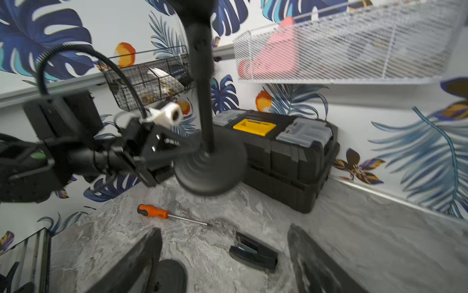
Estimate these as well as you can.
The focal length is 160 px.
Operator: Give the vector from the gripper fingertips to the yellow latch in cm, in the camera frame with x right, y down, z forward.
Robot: (9.3, -9.6, 40.6)
